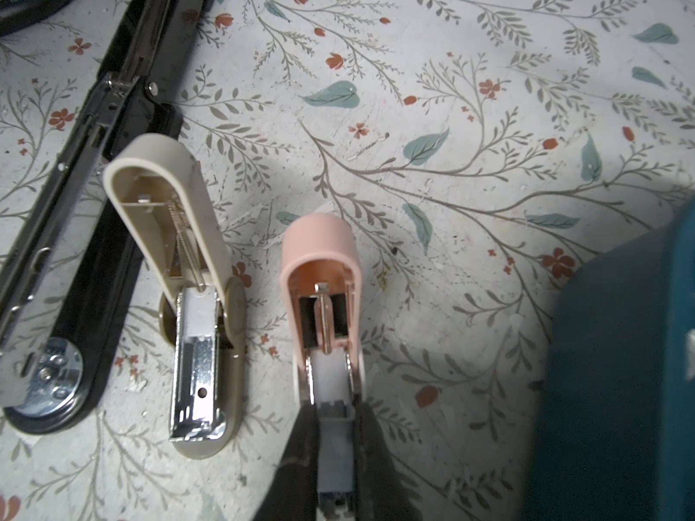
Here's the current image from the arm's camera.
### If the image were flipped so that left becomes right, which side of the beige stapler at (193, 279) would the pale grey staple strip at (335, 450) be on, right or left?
left

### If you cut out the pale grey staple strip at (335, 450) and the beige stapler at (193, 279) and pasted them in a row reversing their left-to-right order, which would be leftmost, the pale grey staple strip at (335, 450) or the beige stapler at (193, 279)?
the pale grey staple strip

